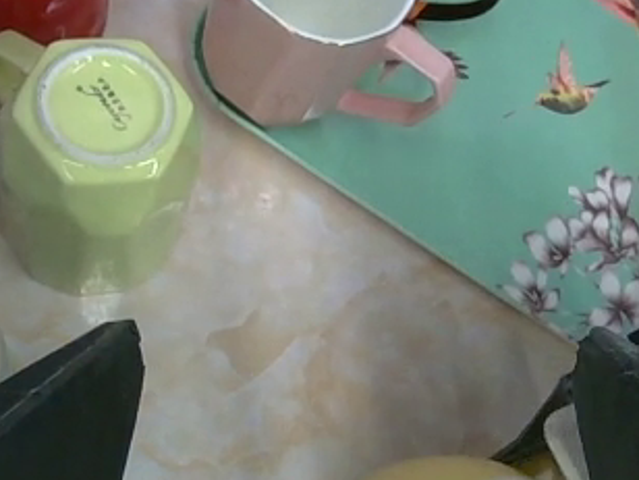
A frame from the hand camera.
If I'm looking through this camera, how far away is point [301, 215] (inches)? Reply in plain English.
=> It's 16.6 inches away.
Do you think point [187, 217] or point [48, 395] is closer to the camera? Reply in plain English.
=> Point [48, 395] is nearer the lens.
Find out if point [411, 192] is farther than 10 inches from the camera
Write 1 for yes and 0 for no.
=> 1
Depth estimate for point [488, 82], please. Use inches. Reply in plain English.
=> Maybe 18.8 inches.
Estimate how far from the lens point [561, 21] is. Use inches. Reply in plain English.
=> 20.0 inches, roughly.
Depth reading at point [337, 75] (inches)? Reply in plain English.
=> Around 13.9 inches.
